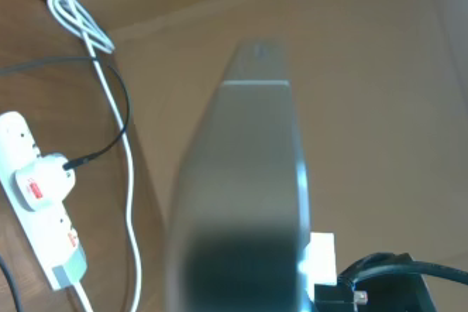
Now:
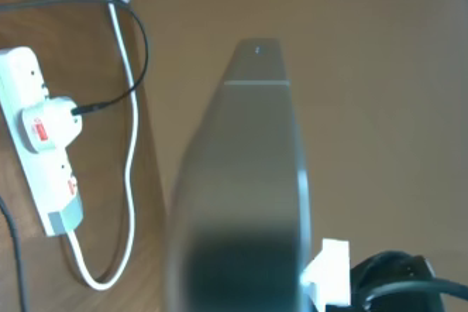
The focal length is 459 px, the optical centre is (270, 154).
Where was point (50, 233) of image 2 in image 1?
[55, 287]
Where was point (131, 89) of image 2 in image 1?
[121, 133]
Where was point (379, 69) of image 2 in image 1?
[362, 84]
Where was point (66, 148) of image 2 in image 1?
[63, 202]
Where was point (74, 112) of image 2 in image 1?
[65, 166]
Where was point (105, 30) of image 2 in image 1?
[91, 83]
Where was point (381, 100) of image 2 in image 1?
[367, 114]
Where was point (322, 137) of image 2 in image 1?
[315, 157]
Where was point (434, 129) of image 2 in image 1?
[424, 134]
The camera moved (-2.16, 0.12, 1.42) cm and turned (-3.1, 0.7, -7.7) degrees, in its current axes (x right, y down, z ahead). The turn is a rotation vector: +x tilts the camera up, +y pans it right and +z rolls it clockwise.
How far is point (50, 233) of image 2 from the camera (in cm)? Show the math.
In image 1: (55, 287)
Lens distortion: small
With the camera's turn undone = (55, 287) rotated by (3.1, -0.7, 7.7) degrees = (37, 231)
Disparity in x = 37 - 50 = -13 px
Pixels from centre = 37 - 270 = -233 px
Depth = (focal length * move right - pixels from centre * move ahead) / disparity = (459 * (-2.16) - (-233) * 1.42) / (-13) = (-991.44 - (-330.86)) / (-13) = -660.58 / (-13) = 50.8 cm
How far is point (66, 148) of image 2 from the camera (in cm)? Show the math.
In image 1: (63, 202)
Lens distortion: small
With the camera's turn undone = (63, 202) rotated by (3.1, -0.7, 7.7) degrees = (54, 149)
Disparity in x = 54 - 66 = -12 px
Pixels from centre = 54 - 270 = -216 px
Depth = (focal length * move right - pixels from centre * move ahead) / disparity = (459 * (-2.16) - (-216) * 1.42) / (-12) = (-991.44 - (-306.72)) / (-12) = -684.72 / (-12) = 57.1 cm
